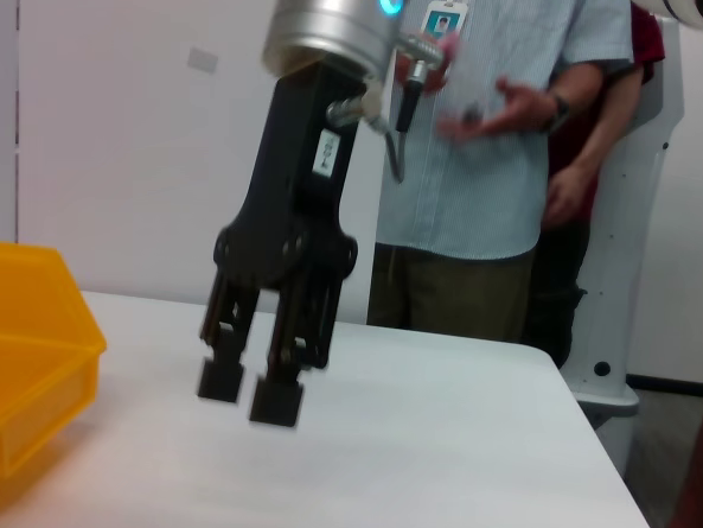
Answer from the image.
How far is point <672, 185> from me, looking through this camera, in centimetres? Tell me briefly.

The camera sees point <672, 185> at a depth of 282.6 centimetres.

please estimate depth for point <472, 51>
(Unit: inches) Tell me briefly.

Point <472, 51> appears at a camera distance of 40.7 inches.

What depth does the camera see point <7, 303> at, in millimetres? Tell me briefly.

Relative to the camera, point <7, 303> sits at a depth of 465 millimetres.

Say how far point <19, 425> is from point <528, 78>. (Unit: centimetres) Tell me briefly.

Point <19, 425> and point <528, 78> are 87.8 centimetres apart.

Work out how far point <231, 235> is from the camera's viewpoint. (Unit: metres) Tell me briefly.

In this image, the depth of point <231, 235> is roughly 0.366 metres.

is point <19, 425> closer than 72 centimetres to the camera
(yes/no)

yes

